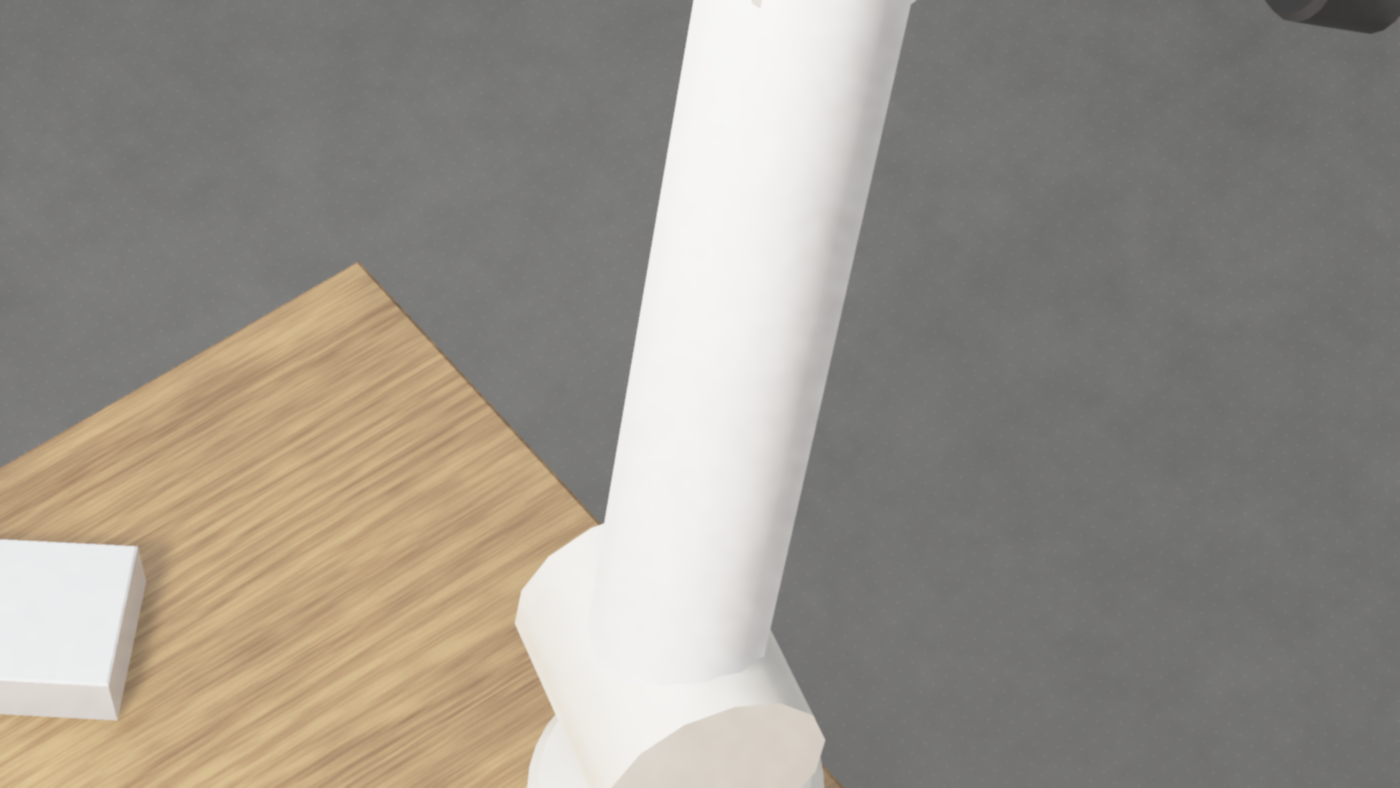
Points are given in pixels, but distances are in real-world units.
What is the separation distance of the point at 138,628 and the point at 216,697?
0.143 feet

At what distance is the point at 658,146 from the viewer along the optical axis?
100.36 inches

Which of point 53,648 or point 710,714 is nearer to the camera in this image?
point 710,714

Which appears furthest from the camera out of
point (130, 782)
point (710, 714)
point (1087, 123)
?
point (1087, 123)

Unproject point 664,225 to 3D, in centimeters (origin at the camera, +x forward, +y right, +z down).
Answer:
(118.5, -1.0, -4.9)

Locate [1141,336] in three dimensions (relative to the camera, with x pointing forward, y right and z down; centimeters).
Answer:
(244.3, 26.4, -3.4)

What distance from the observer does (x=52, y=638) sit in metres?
1.46

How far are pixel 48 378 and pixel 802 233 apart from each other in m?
1.36

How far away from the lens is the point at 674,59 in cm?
259.4

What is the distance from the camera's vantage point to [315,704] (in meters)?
1.47

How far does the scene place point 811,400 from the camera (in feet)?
4.03

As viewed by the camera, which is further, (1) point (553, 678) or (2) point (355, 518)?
(2) point (355, 518)

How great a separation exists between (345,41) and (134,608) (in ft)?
3.82

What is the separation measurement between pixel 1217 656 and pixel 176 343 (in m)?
0.65

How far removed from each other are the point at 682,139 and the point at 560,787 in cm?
32.6

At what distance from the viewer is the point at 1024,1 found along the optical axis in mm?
2614

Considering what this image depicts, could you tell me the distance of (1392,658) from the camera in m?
2.29

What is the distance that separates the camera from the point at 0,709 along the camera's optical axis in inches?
57.86

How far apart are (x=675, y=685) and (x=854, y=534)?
1.05 meters

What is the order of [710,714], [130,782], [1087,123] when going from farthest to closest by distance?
[1087,123] > [130,782] > [710,714]

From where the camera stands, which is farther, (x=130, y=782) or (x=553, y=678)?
(x=130, y=782)

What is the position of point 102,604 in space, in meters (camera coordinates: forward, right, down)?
(1.472, -0.215, 0.076)

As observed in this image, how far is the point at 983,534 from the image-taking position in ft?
7.74
